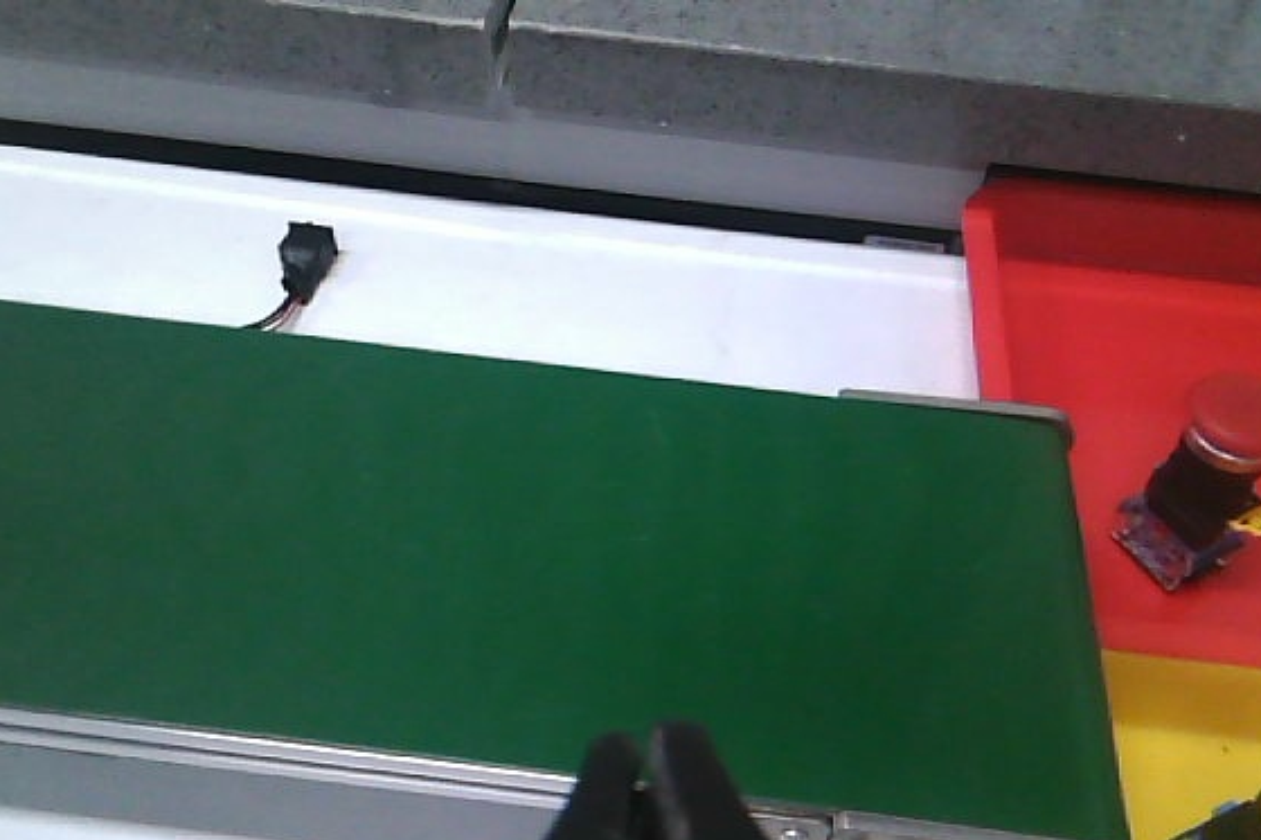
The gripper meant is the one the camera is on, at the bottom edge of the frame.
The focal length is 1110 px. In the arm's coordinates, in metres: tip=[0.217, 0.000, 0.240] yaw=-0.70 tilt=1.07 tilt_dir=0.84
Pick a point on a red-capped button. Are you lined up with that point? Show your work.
Red-capped button: at (1253, 417)
Going straight down, the gripper lands: below the picture
Gap right in the picture ≈ 0.203 m
Gap up in the picture ≈ 0.209 m
Picture right, in the arm's axes = (cos(yaw), sin(yaw)) = (cos(-0.70), sin(-0.70)) = (0.765, -0.644)
Picture up, in the arm's axes = (-sin(yaw), cos(yaw)) = (0.644, 0.765)
Move = gap right × picture right + gap up × picture up = 0.203 × (0.765, -0.644) + 0.209 × (0.644, 0.765) = (0.290, 0.029) m
Target = tip + move = (0.217, 0.000) + (0.290, 0.029) = (0.507, 0.029) m
Length of the move = √(0.290² + 0.029²) = 0.291 m
Lined up (within 0.02 m)? 0.291 ≥ 0.02, so no
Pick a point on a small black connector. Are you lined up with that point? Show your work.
Small black connector: at (307, 248)
Going straight down, the gripper lands: below the picture
Gap right in the picture ≈ -0.143 m
Gap up in the picture ≈ 0.362 m
Picture right, in the arm's axes = (cos(yaw), sin(yaw)) = (cos(-0.70), sin(-0.70)) = (0.765, -0.644)
Picture up, in the arm's axes = (-sin(yaw), cos(yaw)) = (0.644, 0.765)
Move = gap right × picture right + gap up × picture up = -0.143 × (0.765, -0.644) + 0.362 × (0.644, 0.765) = (0.124, 0.369) m
Target = tip + move = (0.217, 0.000) + (0.124, 0.369) = (0.341, 0.369) m
Length of the move = √(0.124² + 0.369²) = 0.389 m
Lined up (within 0.02 m)? 0.389 ≥ 0.02, so no
